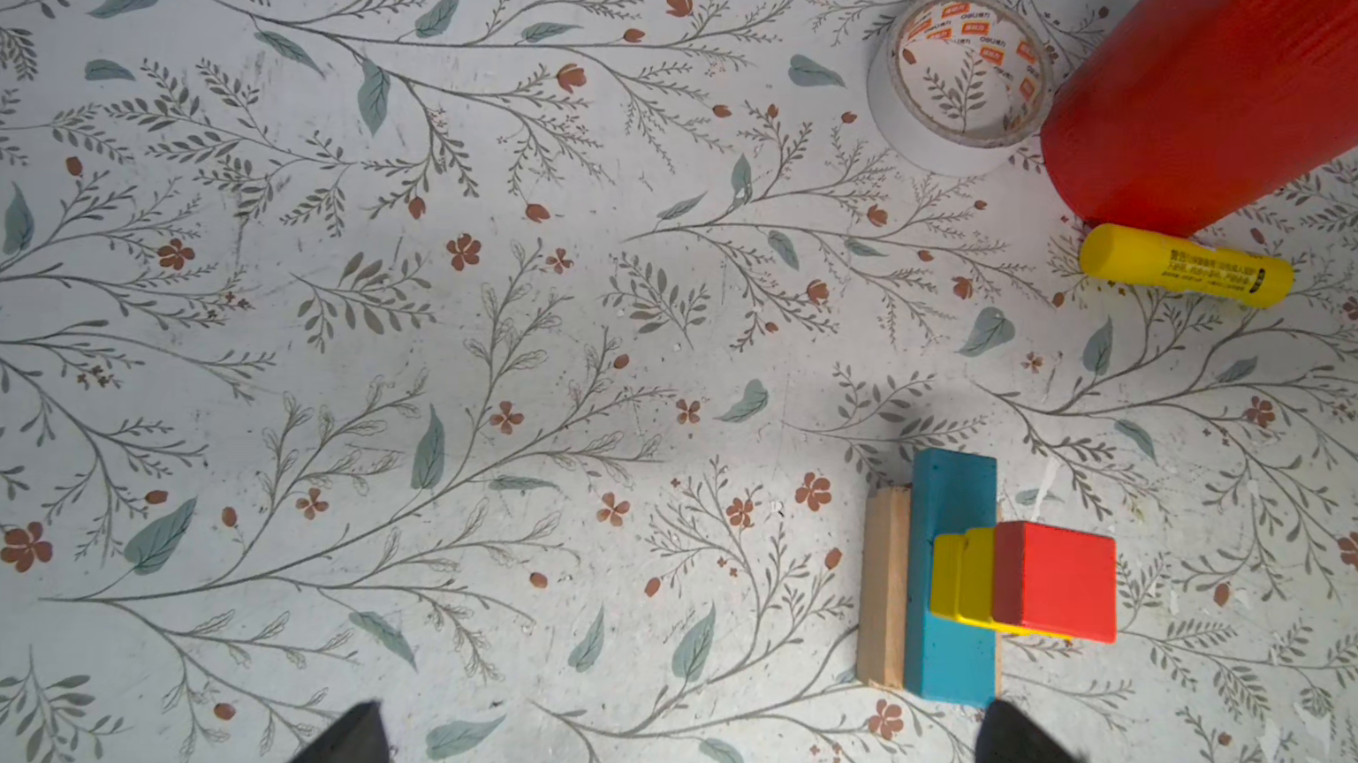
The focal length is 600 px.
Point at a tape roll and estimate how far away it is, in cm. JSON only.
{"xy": [959, 75], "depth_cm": 33.7}
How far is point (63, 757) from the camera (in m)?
0.230
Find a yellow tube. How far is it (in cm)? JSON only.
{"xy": [1124, 255], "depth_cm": 29.6}
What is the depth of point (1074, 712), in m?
0.270
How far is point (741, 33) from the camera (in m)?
0.329
